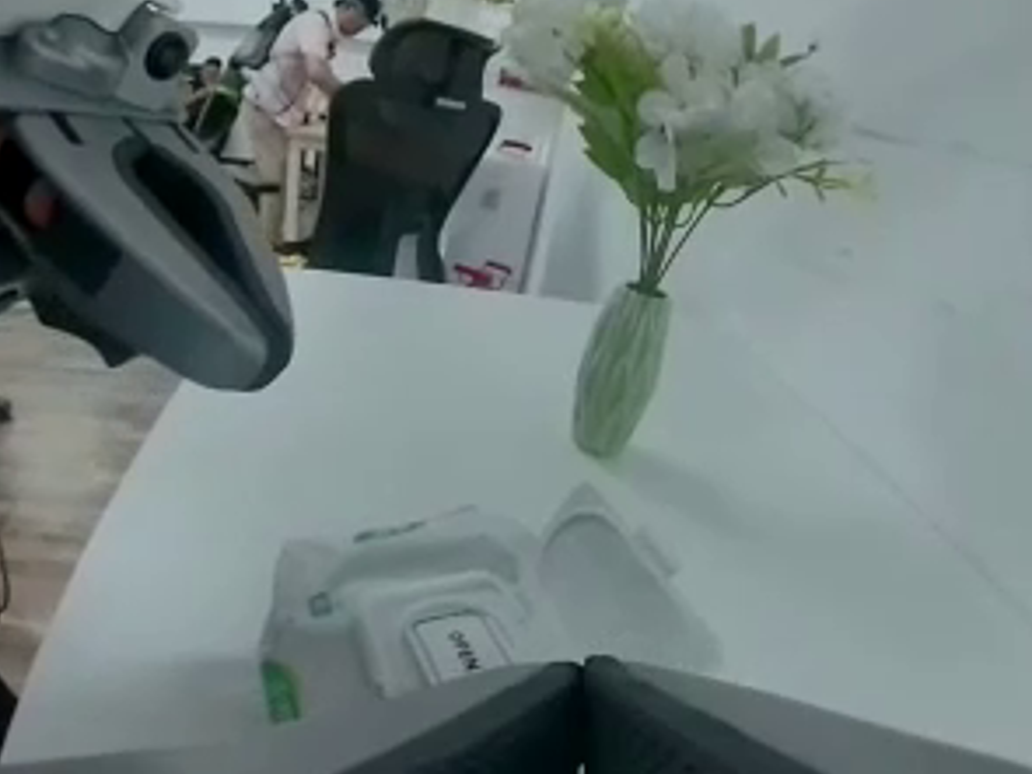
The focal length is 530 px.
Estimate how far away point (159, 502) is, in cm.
25.3
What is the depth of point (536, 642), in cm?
19.4
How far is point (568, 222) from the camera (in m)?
1.637
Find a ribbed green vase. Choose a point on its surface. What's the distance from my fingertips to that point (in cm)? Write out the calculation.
Where the fingertips would meet: pixel (545, 642), depth ≈ 10.7 cm
Ribbed green vase: pixel (620, 365), depth ≈ 36.6 cm
Forward = object depth - fingertip depth = 36.6 - 10.7 = 25.9 cm
Right of the fingertips ≈ 3.7 cm
Down from the fingertips ≈ -7.3 cm
Straight-line distance = sqrt(forward^2 + right^2 + down^2) = sqrt(25.9^2 + 3.7^2 + (-7.3)^2) = 27.2 cm
